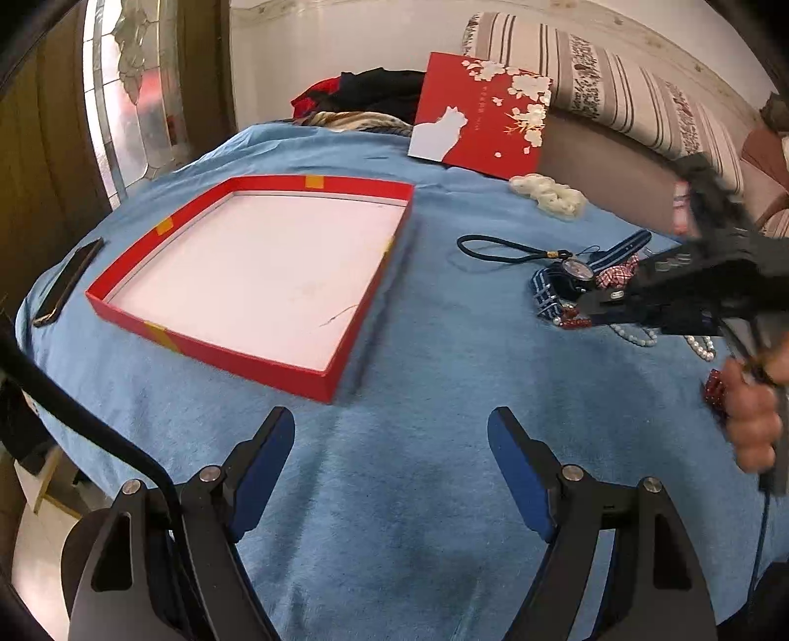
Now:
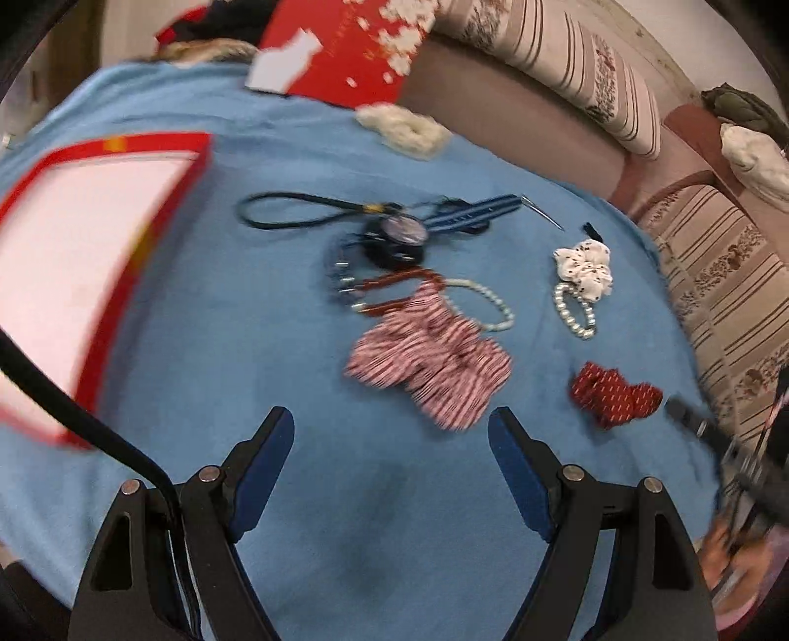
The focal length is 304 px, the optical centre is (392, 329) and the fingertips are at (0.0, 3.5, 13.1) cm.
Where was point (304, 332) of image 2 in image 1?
[525, 340]
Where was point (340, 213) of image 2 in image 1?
[529, 255]
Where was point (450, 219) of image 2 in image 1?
[604, 260]
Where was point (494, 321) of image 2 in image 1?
[644, 340]
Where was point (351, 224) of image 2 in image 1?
[538, 265]
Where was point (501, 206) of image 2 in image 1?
[637, 241]
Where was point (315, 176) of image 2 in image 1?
[500, 227]
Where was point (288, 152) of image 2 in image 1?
[470, 208]
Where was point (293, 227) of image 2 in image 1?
[502, 261]
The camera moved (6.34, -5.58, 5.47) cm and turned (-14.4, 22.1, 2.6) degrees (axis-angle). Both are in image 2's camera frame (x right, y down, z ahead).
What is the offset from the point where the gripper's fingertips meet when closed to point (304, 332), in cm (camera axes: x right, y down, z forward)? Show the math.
In image 1: (525, 340)
Lens distortion: too large to triangulate
Depth by eye ≈ 17.3 cm
Right of the camera ≈ -5.2 cm
Down from the camera ≈ 0.2 cm
Offset = (right, down, depth) - fingertips = (-5.2, 0.2, 17.3) - (0.0, 3.5, 13.1) = (-5.2, -3.3, 4.2) cm
If I closed now, would that point be between the fingertips? no
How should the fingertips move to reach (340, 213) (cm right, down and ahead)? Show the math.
In image 1: (529, 255)
Lens distortion: too large to triangulate
Depth by eye ≈ 22.7 cm
Right of the camera ≈ -4.2 cm
Down from the camera ≈ -9.3 cm
Offset = (right, down, depth) - fingertips = (-4.2, -9.3, 22.7) - (0.0, 3.5, 13.1) = (-4.2, -12.8, 9.6) cm
If I closed now, would that point be between the fingertips? no
